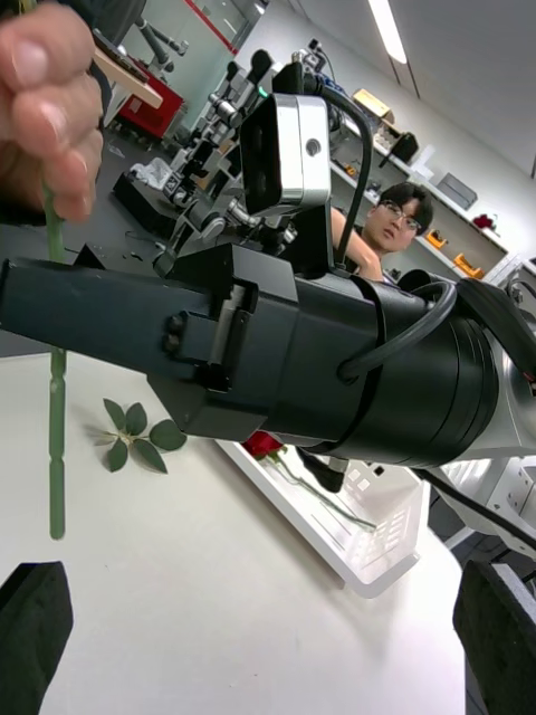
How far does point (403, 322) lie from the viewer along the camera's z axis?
179mm

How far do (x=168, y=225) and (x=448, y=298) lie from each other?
12.204 feet

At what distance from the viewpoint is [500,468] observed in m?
0.310

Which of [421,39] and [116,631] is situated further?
[421,39]

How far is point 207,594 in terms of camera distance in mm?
467

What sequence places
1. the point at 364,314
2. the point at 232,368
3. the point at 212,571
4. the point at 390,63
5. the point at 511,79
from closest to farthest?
1. the point at 232,368
2. the point at 364,314
3. the point at 212,571
4. the point at 511,79
5. the point at 390,63

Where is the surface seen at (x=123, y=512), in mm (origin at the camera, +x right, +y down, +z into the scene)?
(-155, 169, 477)

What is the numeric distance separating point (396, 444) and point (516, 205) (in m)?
5.856

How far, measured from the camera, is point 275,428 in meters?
0.162

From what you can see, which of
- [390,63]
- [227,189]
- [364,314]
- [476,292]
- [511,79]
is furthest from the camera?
[390,63]

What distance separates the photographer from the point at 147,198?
3666 millimetres

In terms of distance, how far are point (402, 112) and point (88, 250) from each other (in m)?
5.088

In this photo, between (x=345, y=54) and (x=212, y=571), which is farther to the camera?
(x=345, y=54)

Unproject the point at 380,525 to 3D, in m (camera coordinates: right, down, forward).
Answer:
(0.202, 0.296, 0.769)

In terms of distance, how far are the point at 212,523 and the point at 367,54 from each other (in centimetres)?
668.4

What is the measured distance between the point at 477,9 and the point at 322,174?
4.836m

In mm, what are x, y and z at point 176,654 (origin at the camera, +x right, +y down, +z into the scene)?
(-81, 272, 397)

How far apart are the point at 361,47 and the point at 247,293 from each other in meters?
6.870

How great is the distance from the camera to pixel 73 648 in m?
0.348

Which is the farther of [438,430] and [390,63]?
[390,63]

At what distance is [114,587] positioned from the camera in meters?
0.408

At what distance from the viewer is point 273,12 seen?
19.789ft

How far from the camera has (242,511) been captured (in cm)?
60.7
